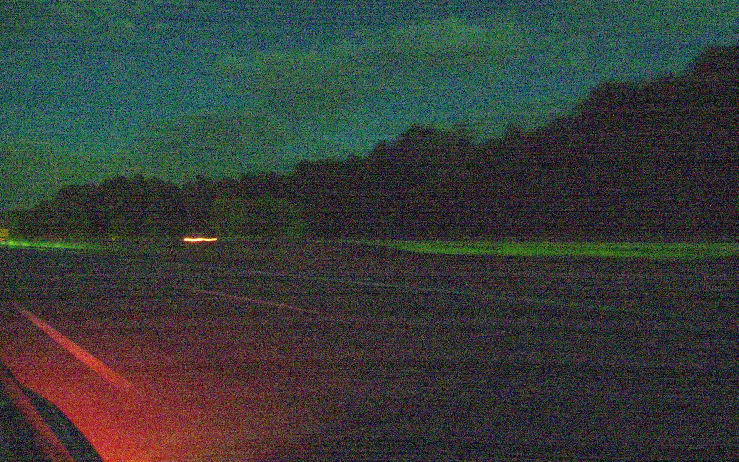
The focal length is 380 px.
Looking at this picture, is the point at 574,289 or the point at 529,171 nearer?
the point at 574,289

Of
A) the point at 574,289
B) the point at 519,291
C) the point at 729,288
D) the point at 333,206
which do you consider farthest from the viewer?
the point at 333,206

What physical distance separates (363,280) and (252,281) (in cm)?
355

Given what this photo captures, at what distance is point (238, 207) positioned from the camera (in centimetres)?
6230

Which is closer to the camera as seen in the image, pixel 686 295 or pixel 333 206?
pixel 686 295

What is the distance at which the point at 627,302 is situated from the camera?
764cm

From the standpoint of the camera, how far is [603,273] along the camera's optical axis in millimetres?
8367

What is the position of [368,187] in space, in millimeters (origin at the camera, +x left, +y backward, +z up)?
(-966, -70538, 7600)

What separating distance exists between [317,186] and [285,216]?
799 inches

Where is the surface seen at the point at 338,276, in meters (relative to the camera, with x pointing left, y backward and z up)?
(0.87, -13.15, -1.56)

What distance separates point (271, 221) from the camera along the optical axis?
62.0 meters

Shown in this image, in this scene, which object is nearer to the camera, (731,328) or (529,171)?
(731,328)

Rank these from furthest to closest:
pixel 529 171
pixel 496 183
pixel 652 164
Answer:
pixel 529 171
pixel 496 183
pixel 652 164

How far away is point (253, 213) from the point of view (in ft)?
213

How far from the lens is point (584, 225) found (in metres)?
52.5

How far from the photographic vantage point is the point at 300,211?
6206 cm

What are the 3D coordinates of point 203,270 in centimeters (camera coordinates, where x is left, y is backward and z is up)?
(685, -1640, -169)

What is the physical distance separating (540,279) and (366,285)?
14.7ft

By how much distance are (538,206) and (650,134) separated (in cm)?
1497

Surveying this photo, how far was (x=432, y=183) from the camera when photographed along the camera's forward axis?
57606 mm

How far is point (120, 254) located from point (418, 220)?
46.6m

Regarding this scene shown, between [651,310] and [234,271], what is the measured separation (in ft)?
44.3

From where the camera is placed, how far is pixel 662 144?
41.1 metres
